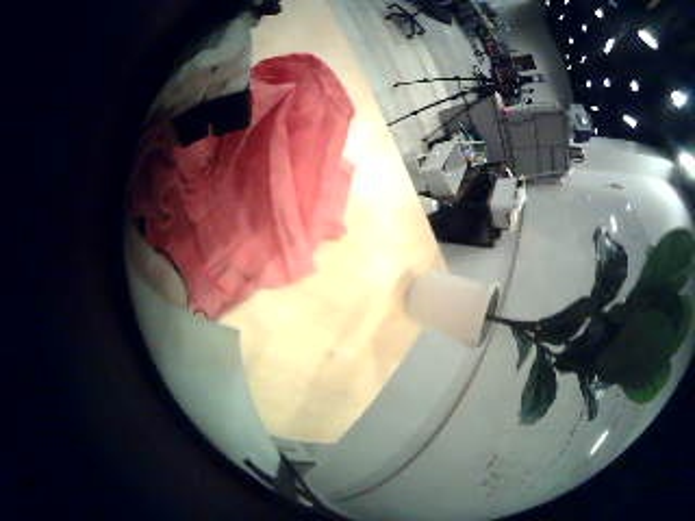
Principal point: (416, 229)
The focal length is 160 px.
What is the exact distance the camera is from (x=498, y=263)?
1.112m

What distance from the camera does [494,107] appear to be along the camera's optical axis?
1395 mm

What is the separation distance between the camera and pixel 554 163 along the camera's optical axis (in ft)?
4.499

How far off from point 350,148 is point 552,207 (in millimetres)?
1720

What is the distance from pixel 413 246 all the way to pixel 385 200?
15.1 cm

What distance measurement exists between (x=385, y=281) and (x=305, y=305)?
0.184 metres

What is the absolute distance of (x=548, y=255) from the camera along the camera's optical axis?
94.9 cm

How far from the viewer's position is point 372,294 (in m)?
0.344

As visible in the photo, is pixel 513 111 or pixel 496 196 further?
pixel 513 111

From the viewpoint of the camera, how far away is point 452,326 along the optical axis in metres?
0.328

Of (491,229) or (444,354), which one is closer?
(444,354)

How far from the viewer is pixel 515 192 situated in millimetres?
1057

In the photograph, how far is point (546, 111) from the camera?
3.640ft

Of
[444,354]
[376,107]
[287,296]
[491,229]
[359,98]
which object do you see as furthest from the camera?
[491,229]

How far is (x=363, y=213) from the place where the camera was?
1.039 feet

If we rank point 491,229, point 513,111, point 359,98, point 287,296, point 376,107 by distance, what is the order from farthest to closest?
point 513,111 > point 491,229 > point 376,107 > point 359,98 > point 287,296

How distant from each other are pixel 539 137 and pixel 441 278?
6.233ft

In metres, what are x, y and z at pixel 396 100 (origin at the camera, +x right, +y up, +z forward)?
(-0.195, 1.229, 1.298)

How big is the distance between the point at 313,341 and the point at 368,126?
0.444 meters

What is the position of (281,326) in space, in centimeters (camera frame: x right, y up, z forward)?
(-22.7, -16.3, 19.4)

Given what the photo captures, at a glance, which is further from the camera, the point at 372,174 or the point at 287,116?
the point at 372,174

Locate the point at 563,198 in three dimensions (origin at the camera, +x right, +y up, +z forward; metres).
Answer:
(1.464, 0.307, 1.255)

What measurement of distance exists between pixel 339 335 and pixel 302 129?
36.9 centimetres
